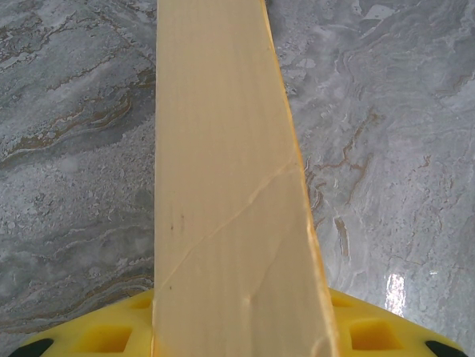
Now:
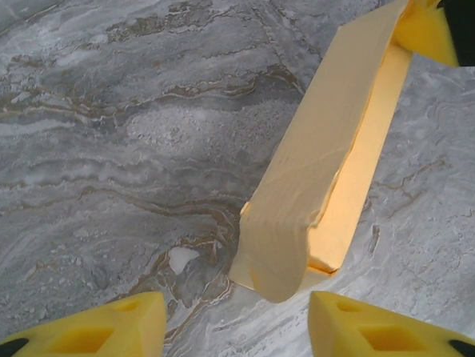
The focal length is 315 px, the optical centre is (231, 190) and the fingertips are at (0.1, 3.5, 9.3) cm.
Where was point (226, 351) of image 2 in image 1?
out of view
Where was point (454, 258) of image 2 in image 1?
[433, 219]
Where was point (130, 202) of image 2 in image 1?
[0, 332]
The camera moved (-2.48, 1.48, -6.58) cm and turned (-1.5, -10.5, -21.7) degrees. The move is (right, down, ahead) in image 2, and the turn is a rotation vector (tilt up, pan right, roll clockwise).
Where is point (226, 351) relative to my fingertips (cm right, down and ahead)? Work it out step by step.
In image 1: out of view, so can't triangulate
Depth ≈ 20.4 cm
Right of the camera = (x - centre x) * depth / focal length = (226 - 231) * 20.4 / 315 = -0.3 cm
Down from the camera = (y - centre y) * depth / focal length = (351 - 190) * 20.4 / 315 = 10.4 cm
From the fingertips = (right, down, depth) - fingertips = (-0.3, 10.4, 20.4) - (0.1, 3.5, 9.3) = (-0.4, 6.9, 11.1) cm
Between the fingers? no
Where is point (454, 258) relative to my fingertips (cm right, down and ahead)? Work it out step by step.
In image 1: (433, 219)
Lens distortion: small
Without the rotation = (433, 219) rotated by (1.5, 10.5, 21.7) degrees = (495, 309)
Shift in y = 309 - 258 = 51 px
Pixels from centre = 309 - 190 = 119 px
Depth = (focal length * move down - pixels from centre * move ahead) / shift = (315 * 1.48 - 119 * (-6.58)) / 51 = (466.2 - (-783.02)) / 51 = 1249.22 / 51 = 24.5 cm
Right of the camera ≈ 17.6 cm
Down from the camera ≈ 5.3 cm
From the fingertips = (right, down, depth) - fingertips = (17.6, 5.3, 24.5) - (0.1, 3.5, 9.3) = (17.5, 1.8, 15.2) cm
Between the fingers? no
